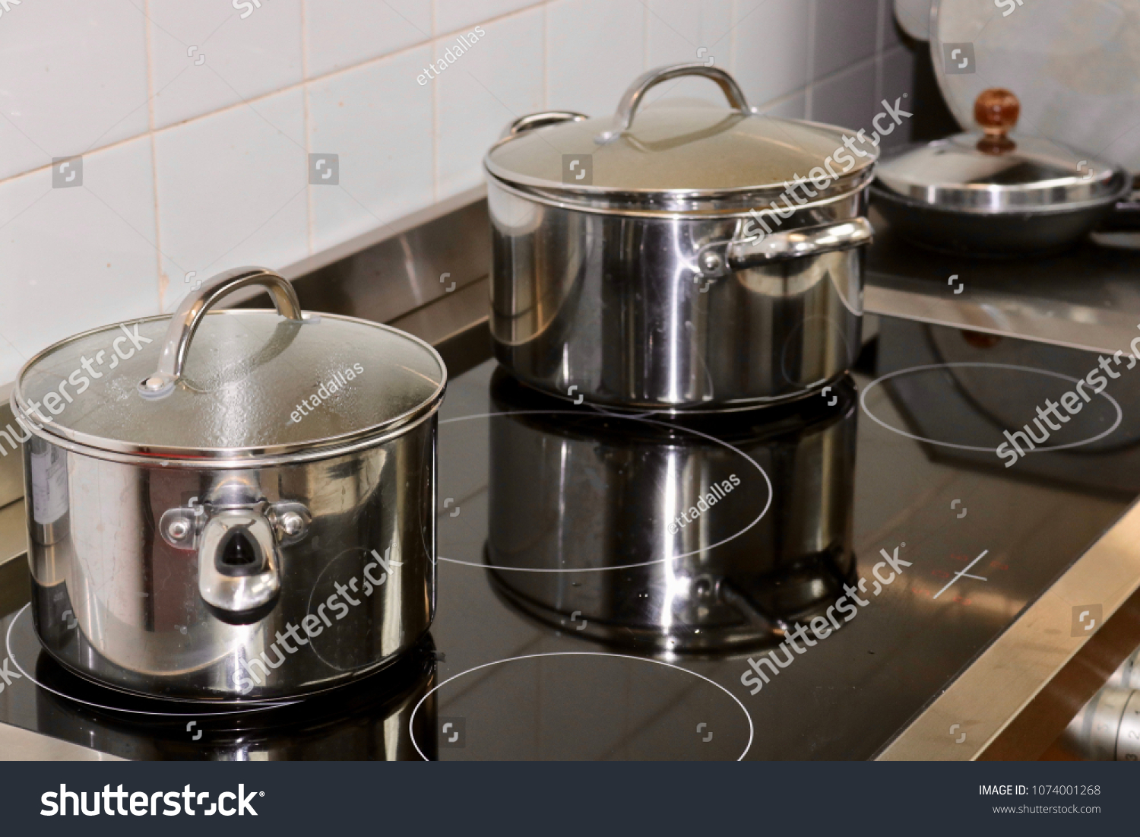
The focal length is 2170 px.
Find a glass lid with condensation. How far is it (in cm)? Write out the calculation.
Location: (232, 385)
Endpoints: (13, 396), (444, 378)
Size in pixels = √((444 - 13)² + (396 - 378)²) = 431 px
Real size ≈ 25.4 cm
Distance = focal length · real size / size in pixels = 2170 · 25.4 / 431 = 127.9 cm
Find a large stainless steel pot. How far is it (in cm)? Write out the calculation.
Location: (230, 497)
Endpoints: (32, 542), (432, 453)
Size in pixels = √((432 - 32)² + (542 - 453)²) = 410 px
Real size ≈ 23.6 cm
Distance = focal length · real size / size in pixels = 2170 · 23.6 / 410 = 124.9 cm
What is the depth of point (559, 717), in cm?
130.5
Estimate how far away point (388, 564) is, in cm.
128.0
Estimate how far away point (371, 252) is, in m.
1.846
